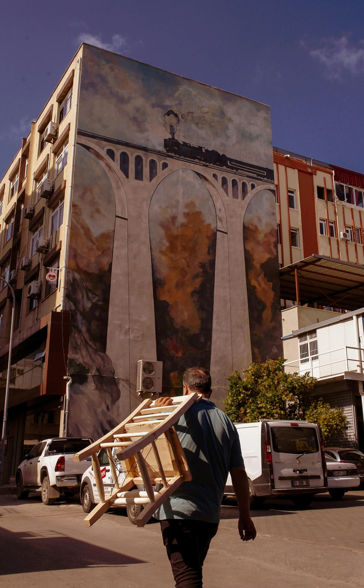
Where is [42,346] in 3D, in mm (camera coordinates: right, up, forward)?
(-6940, -2607, 27172)

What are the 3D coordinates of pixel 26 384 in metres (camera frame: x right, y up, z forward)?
(-7.80, -4.56, 27.36)

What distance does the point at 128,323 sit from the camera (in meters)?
27.3

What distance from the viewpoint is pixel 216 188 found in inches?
1280

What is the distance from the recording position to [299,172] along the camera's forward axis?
3844 centimetres

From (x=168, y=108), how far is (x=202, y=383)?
30.3 meters

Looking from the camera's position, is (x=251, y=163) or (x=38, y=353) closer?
(x=38, y=353)

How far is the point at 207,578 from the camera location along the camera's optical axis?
19.3 feet

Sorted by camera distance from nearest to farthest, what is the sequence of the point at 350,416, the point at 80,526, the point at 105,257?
the point at 80,526
the point at 350,416
the point at 105,257

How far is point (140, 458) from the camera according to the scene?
10.8ft

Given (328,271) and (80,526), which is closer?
(80,526)

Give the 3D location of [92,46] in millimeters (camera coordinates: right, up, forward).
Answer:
(-4909, 13682, 30156)

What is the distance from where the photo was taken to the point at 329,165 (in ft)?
134

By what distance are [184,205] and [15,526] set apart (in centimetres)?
2316

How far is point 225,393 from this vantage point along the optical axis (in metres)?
29.2

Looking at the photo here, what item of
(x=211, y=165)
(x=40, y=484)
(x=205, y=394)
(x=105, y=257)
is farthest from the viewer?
(x=211, y=165)

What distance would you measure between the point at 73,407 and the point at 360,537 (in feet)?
57.4

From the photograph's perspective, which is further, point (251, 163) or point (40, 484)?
point (251, 163)

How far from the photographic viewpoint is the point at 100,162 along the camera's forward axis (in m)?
28.9

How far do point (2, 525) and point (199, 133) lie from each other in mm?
26753

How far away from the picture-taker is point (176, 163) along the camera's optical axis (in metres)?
31.4

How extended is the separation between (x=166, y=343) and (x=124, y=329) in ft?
8.05

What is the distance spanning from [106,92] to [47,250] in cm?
931
